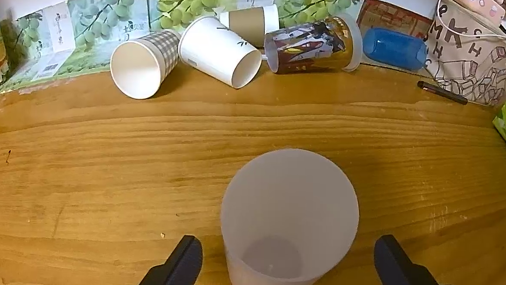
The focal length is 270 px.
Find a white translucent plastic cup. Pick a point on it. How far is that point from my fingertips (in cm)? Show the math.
Where the fingertips would meet: at (284, 239), depth ≈ 13.1 cm
White translucent plastic cup: at (288, 226), depth ≈ 10.5 cm
Forward = object depth - fingertip depth = 10.5 - 13.1 = -2.6 cm
Right of the fingertips ≈ 0.2 cm
Down from the fingertips ≈ -1.2 cm
Straight-line distance = √(forward² + right² + down²) = √((-2.6)² + 0.2² + (-1.2)²) = 2.9 cm
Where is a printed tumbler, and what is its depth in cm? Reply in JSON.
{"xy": [313, 45], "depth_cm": 30.0}
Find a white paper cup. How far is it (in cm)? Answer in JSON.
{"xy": [220, 55], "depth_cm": 26.4}
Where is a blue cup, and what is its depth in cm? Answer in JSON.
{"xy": [392, 48], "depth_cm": 38.7}
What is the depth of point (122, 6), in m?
0.309
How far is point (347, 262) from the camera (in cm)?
18.9
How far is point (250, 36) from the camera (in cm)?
33.4
